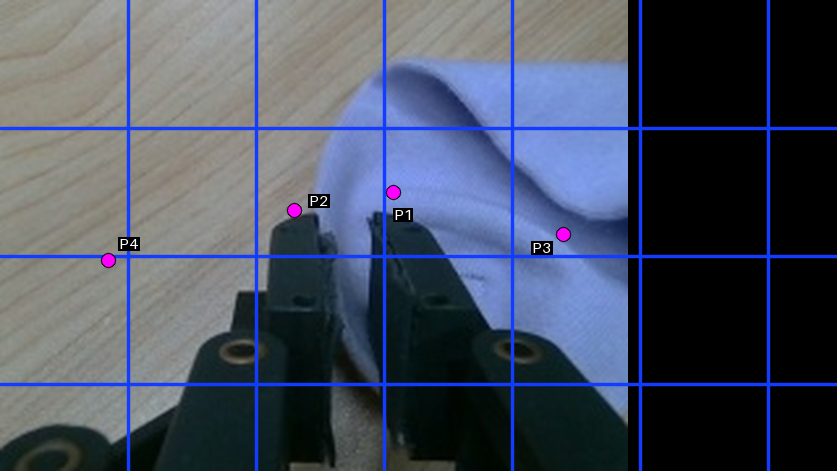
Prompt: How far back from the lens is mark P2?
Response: about 11.6 cm

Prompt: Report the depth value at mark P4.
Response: about 11.8 cm

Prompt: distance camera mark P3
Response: about 10.2 cm

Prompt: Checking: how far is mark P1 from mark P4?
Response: about 6.0 cm

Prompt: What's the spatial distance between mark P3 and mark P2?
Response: about 5.0 cm

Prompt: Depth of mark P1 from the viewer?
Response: about 10.8 cm

